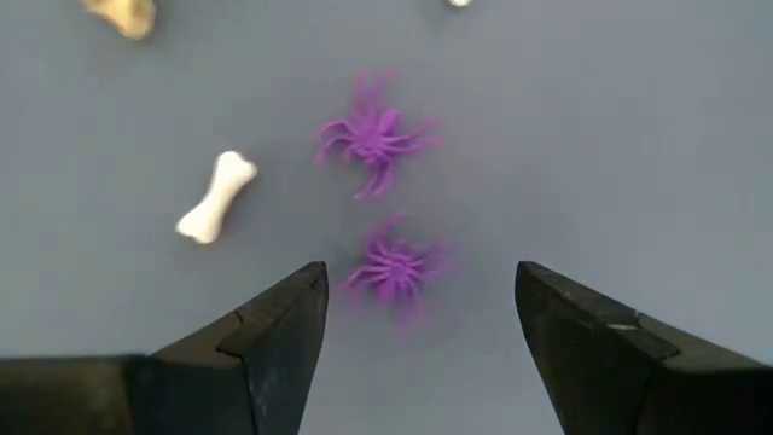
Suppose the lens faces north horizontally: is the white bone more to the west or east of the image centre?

West.

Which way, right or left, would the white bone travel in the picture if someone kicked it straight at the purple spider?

Right.

